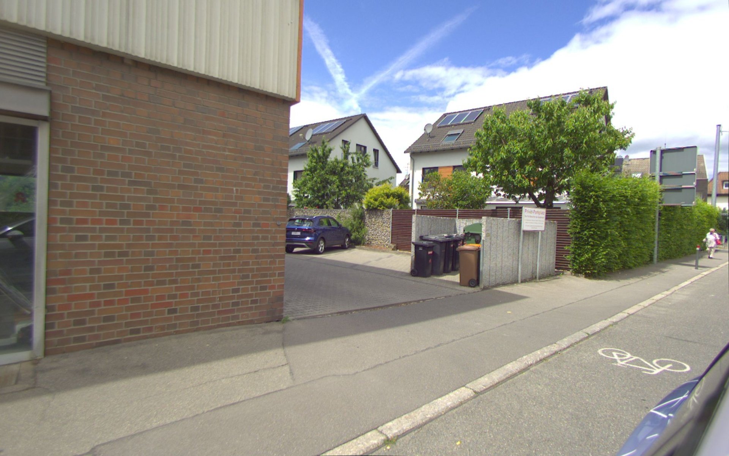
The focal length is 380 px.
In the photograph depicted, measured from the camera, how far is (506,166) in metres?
13.1

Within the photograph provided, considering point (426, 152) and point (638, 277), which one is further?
point (426, 152)

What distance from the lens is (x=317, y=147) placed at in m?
25.7

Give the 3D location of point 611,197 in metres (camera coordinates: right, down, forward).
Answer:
(7.29, -0.75, 10.93)

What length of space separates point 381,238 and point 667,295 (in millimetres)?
11197

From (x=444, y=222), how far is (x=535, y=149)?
365 cm

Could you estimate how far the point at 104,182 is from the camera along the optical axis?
3958 mm

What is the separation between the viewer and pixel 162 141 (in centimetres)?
427

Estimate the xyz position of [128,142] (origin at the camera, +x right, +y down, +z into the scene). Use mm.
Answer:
(-2491, -840, 4069)

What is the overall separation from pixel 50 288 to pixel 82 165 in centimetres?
120

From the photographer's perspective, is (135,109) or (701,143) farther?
(701,143)

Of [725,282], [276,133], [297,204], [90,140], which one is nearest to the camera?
[90,140]

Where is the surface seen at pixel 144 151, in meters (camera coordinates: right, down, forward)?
(-2.38, -0.77, 4.18)

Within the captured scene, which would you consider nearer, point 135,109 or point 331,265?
point 135,109

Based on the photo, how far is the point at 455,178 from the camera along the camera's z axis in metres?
20.8

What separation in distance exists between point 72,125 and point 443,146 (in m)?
25.5

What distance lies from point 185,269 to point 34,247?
4.58 feet

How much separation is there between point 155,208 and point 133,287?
2.86 ft

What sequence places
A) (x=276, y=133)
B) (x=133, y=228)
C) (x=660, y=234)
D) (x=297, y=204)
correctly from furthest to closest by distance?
(x=297, y=204), (x=660, y=234), (x=276, y=133), (x=133, y=228)

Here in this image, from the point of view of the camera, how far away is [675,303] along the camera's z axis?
7.77 metres

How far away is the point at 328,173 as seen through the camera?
1032 inches

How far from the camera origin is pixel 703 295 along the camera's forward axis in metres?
8.67

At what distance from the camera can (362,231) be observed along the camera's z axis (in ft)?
61.1
